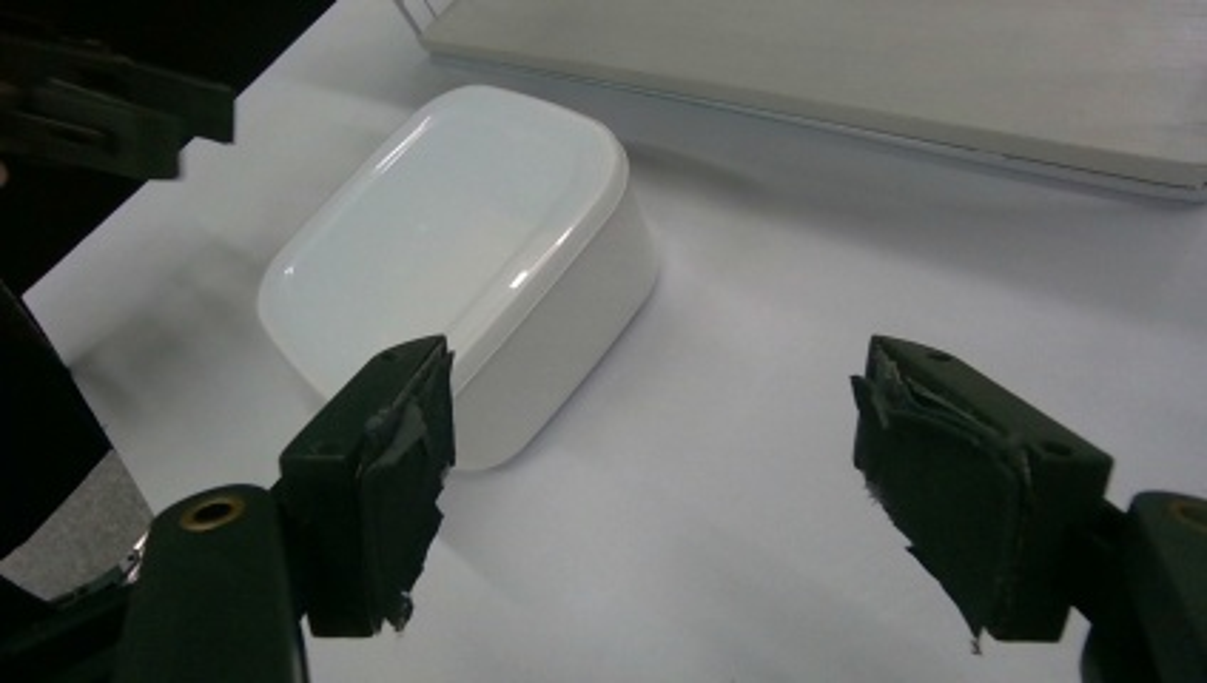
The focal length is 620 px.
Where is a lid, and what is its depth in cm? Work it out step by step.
Position in the image: (428, 254)
Edge pixels: (311, 383), (566, 111)
Span in the image = √((566 - 311)² + (383 - 111)²) = 373 px
True span ≈ 12.1 cm
Depth = focal length · true span / span in the image = 620 · 12.1 / 373 = 20.1 cm
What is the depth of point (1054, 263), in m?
0.19
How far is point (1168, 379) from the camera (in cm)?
16.5
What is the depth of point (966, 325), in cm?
19.2
